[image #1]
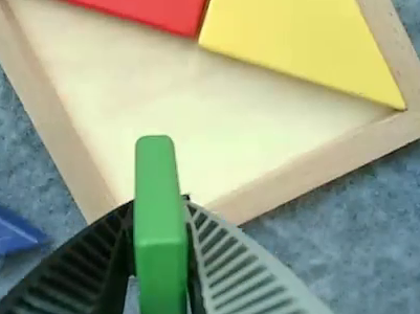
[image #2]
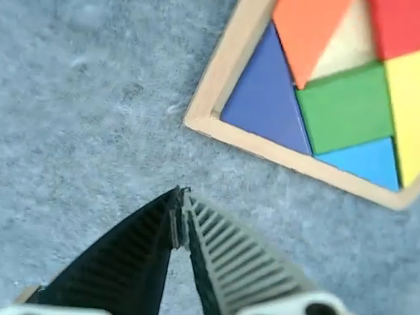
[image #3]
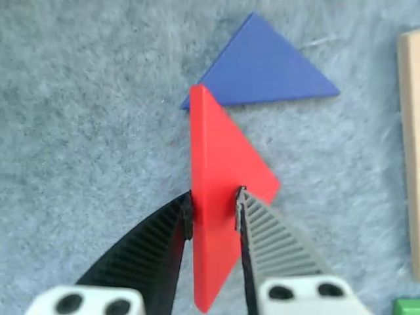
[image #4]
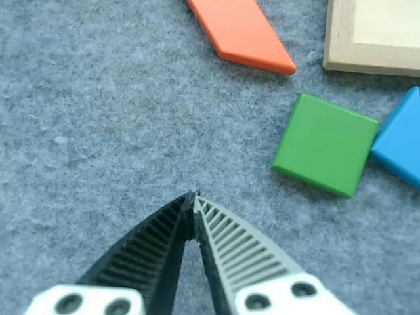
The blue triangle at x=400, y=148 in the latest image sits 123 mm from the camera.
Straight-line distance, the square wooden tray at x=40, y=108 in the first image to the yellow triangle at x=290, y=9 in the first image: 89 mm.
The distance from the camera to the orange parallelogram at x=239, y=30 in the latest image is 131 mm.
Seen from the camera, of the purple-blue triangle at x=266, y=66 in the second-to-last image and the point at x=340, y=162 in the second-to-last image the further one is the point at x=340, y=162 in the second-to-last image.
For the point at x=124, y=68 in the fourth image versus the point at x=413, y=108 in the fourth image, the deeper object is the point at x=124, y=68 in the fourth image.
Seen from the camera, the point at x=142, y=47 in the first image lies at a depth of 162 mm.
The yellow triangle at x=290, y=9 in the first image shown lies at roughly 149 mm from the camera.
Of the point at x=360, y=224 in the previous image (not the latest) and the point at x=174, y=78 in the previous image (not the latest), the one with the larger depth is the point at x=360, y=224 in the previous image (not the latest).
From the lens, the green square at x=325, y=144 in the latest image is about 124 mm away.
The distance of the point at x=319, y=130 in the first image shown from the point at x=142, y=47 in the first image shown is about 67 mm.
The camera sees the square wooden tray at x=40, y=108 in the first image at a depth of 159 mm.
